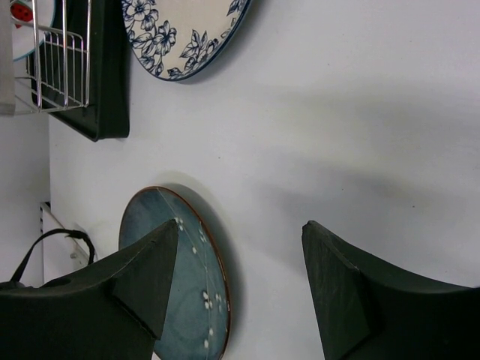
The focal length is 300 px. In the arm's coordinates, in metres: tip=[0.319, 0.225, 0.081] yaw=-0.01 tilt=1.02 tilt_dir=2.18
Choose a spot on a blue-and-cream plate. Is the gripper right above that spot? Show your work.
Blue-and-cream plate: at (197, 319)
Going straight down, the gripper lands at: (327, 204)
Offset right in the image: about -0.147 m
Offset up in the image: about -0.143 m
Image right, in the arm's axes = (cos(yaw), sin(yaw)) = (cos(-0.01), sin(-0.01)) = (1.000, -0.010)
Image up, in the arm's axes = (-sin(yaw), cos(yaw)) = (0.010, 1.000)
Move = offset right * image right + offset up * image up = -0.147 * (1.000, -0.010) + (-0.143) * (0.010, 1.000) = (-0.148, -0.142) m
New position = tip + move = (0.319, 0.225) + (-0.148, -0.142) = (0.171, 0.083) m
Length of the move = sqrt((-0.148)^2 + (-0.142)^2) = 0.205 m
Lined up (within 0.02 m)? 0.205 >= 0.02, so no
